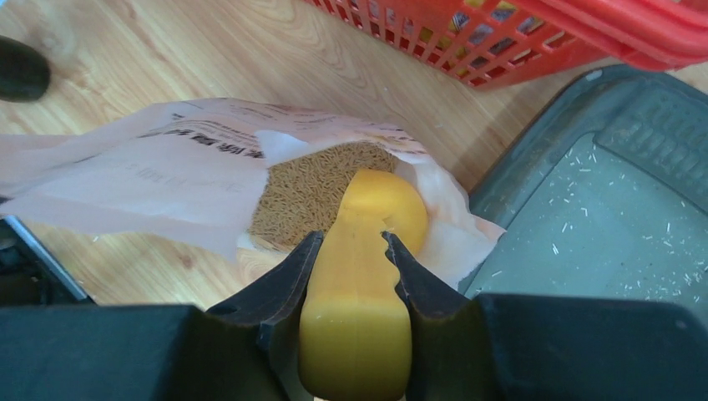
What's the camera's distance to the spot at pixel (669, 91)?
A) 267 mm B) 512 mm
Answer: A) 267 mm
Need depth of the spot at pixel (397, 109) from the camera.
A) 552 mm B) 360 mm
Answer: B) 360 mm
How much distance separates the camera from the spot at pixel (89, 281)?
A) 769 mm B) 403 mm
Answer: B) 403 mm
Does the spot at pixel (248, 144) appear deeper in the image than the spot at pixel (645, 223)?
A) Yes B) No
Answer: B) No
